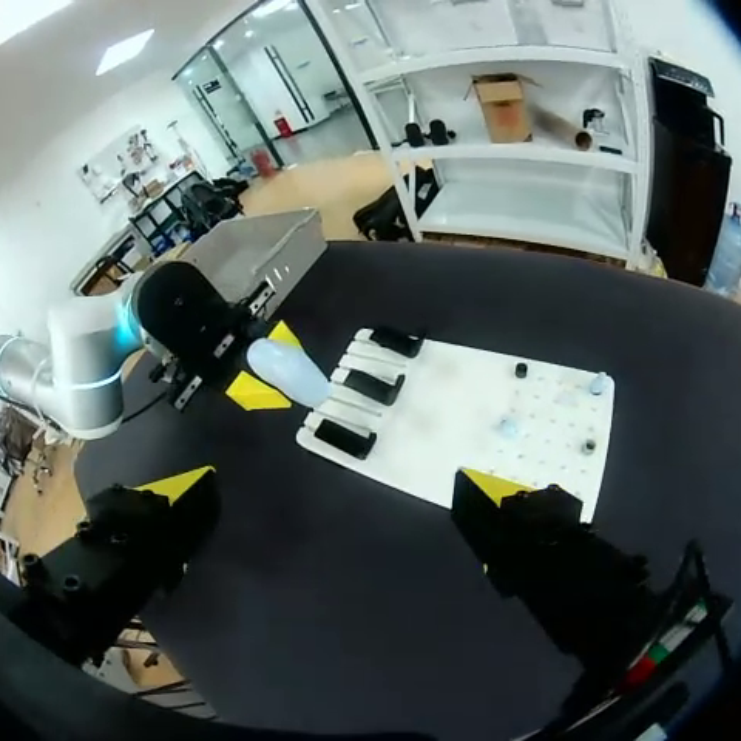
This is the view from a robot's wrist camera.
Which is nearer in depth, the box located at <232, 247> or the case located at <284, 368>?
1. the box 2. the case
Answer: 2
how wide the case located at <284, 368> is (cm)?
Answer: 2.8 cm
